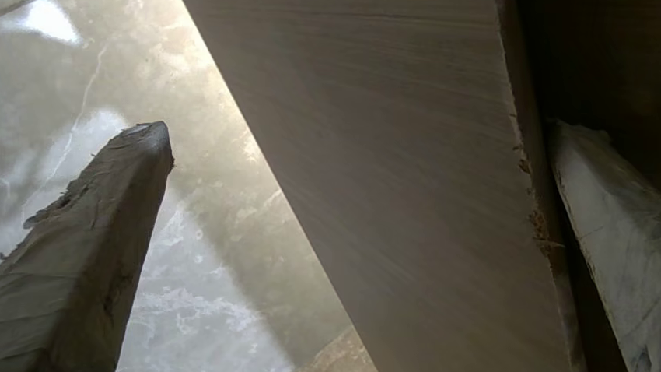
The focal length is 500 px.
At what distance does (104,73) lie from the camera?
46.9 centimetres

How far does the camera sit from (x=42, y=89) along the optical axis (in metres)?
0.447

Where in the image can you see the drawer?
[405, 162]

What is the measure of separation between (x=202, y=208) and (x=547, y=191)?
0.476 metres

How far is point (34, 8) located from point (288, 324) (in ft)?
1.508

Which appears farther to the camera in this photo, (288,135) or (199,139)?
(199,139)

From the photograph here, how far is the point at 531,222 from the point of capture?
0.130 metres

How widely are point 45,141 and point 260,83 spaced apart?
12.79 inches

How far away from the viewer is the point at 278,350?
0.664m

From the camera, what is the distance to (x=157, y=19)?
47.6 cm

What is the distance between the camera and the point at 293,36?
17.8 centimetres

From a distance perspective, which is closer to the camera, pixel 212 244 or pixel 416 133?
pixel 416 133

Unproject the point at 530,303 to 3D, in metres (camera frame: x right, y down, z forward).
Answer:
(0.060, 0.036, 0.152)

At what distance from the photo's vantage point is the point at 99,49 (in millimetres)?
461

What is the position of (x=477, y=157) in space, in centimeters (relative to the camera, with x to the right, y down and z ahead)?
(3.8, -0.7, 13.1)

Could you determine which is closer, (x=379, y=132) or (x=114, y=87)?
(x=379, y=132)

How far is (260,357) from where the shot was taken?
0.653 m

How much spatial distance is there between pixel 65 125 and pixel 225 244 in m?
0.215
